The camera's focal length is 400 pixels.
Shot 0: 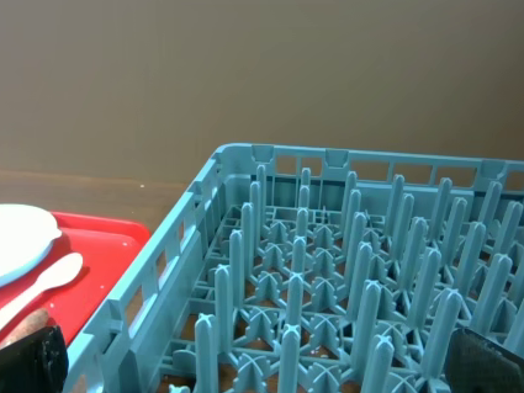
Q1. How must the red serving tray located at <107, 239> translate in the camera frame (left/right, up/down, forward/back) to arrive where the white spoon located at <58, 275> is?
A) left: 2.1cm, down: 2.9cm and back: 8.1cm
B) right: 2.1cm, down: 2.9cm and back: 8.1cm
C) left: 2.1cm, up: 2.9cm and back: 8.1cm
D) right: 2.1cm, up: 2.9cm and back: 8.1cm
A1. A)

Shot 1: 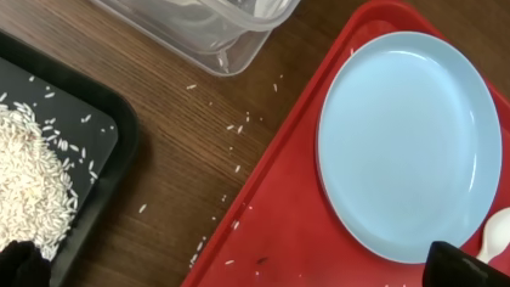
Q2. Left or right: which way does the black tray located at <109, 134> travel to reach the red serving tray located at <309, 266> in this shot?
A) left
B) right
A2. B)

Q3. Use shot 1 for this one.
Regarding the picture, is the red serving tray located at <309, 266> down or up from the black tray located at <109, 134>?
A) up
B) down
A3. B)

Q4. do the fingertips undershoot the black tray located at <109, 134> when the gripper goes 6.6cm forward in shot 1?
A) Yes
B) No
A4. A)

